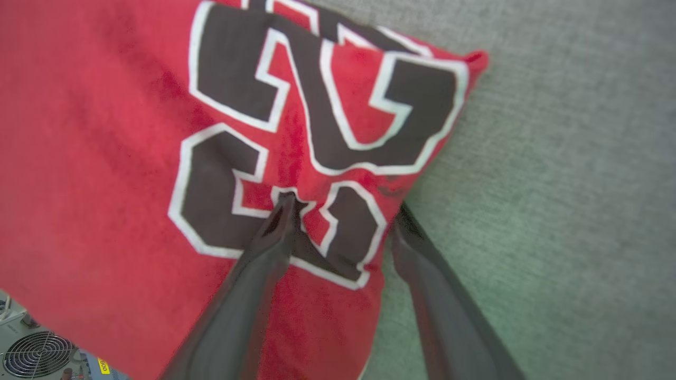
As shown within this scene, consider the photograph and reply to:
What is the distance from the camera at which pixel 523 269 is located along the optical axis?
0.09 metres

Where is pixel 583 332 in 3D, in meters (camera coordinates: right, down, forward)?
(0.081, 0.048, 0.080)

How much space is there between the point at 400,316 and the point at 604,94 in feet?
0.31

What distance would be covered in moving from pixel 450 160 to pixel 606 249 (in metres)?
0.05

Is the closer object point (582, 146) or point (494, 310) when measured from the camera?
point (582, 146)

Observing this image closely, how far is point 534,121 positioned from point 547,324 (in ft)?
0.23

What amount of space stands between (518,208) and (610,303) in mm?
39

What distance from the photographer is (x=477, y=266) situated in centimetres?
9.1

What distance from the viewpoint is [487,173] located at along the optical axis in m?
0.08

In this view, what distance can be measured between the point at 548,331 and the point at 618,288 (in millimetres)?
26

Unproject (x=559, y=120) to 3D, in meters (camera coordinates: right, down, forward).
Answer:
(0.061, -0.018, 0.068)

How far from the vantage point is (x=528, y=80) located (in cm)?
6.7

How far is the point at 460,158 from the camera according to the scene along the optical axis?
0.275ft

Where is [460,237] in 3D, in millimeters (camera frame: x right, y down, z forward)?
(44, 18, 91)

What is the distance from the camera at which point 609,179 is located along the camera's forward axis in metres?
0.07

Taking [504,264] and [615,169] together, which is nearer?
[615,169]

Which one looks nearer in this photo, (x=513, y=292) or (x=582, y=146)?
(x=582, y=146)

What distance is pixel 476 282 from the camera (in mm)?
92

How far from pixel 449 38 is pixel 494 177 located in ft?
0.15

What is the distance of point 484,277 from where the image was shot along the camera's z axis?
0.09 m

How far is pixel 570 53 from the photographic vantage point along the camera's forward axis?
6.1cm
